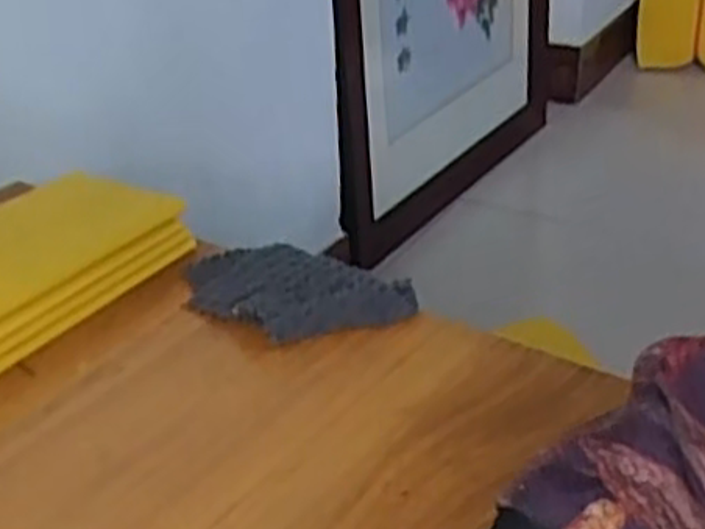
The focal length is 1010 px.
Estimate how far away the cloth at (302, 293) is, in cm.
70.8
